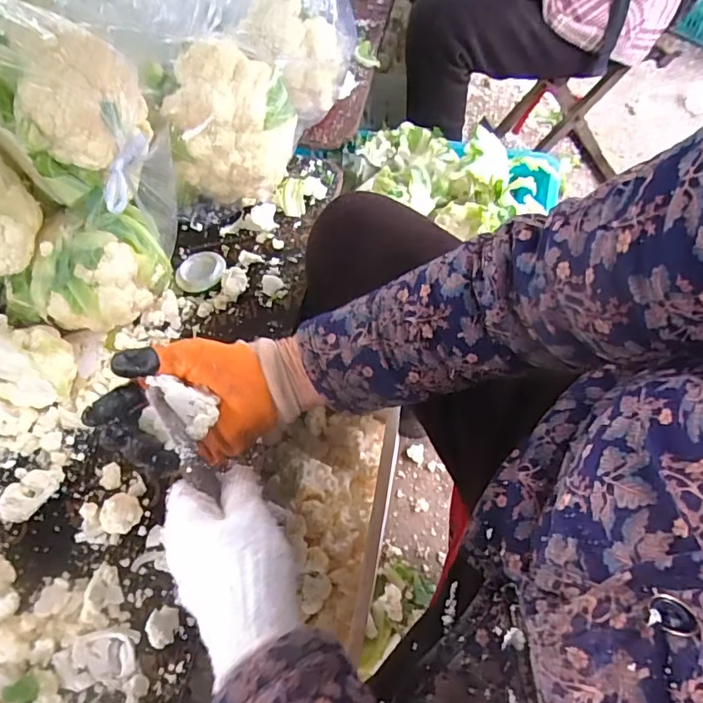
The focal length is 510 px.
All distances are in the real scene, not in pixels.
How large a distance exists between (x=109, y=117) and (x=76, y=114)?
1.18 inches

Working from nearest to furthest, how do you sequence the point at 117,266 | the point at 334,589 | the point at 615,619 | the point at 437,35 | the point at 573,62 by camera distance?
the point at 615,619 < the point at 117,266 < the point at 334,589 < the point at 437,35 < the point at 573,62

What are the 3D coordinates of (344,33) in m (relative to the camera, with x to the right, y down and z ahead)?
(-0.009, -0.454, 0.732)

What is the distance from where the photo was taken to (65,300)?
51.3 cm

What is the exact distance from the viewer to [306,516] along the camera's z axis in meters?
0.665

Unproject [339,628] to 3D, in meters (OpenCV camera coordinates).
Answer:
(-0.014, 0.313, 0.579)

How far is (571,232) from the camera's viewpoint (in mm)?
287

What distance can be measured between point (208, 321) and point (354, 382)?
0.939ft

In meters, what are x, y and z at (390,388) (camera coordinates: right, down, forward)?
(0.030, 0.028, 0.393)

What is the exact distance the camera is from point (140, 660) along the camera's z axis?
429mm

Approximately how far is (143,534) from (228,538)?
22.7cm

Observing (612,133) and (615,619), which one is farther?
(612,133)

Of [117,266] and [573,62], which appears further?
[573,62]

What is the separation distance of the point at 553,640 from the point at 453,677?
13.3 cm

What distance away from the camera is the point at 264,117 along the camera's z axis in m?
0.604

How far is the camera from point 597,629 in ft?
0.666

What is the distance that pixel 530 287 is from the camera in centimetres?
32.2

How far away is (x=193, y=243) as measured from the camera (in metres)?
0.680

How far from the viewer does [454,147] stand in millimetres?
893

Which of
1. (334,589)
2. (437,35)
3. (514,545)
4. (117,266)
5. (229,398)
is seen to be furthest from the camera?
(437,35)

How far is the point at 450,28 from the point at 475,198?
0.293m

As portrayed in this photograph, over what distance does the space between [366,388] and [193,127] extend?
0.393 meters

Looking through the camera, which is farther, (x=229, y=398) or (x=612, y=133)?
(x=612, y=133)
